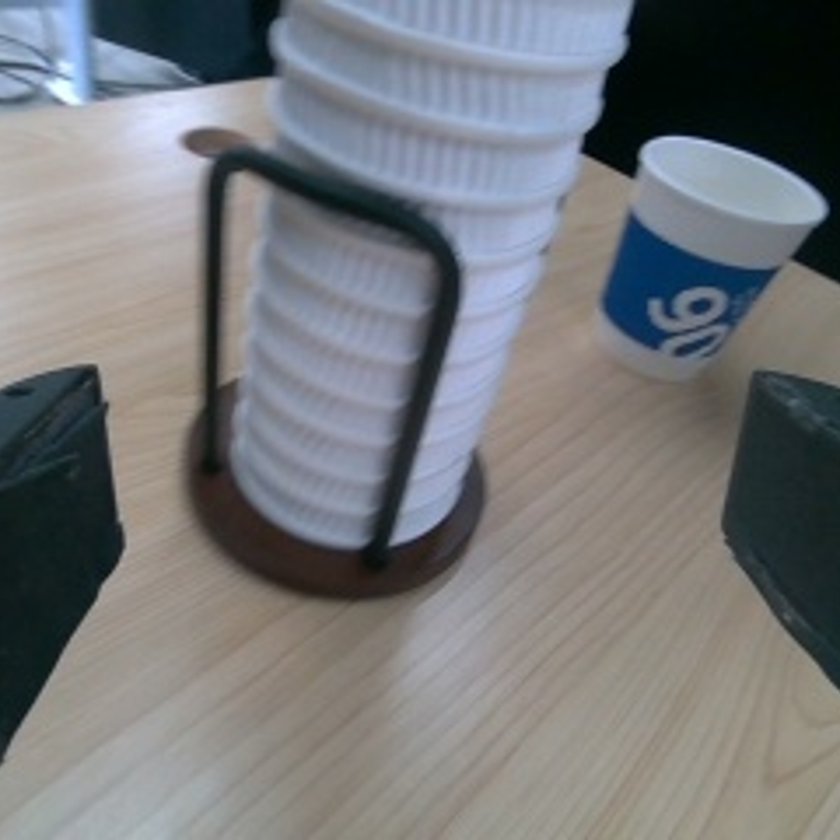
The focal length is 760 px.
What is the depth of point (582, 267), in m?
0.436
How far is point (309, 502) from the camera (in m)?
0.229
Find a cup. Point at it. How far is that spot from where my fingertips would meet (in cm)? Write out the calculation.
Where the fingertips would meet: at (443, 463), depth ≈ 11.2 cm
Cup: at (722, 218), depth ≈ 29.8 cm
Ahead = object depth − fingertip depth = 29.8 − 11.2 = 18.6 cm
Right of the fingertips ≈ 12.8 cm
Down from the fingertips ≈ -8.6 cm
Distance = √(ahead² + right² + down²) = √(18.6² + 12.8² + (-8.6)²) = 24.2 cm
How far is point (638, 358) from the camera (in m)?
0.356
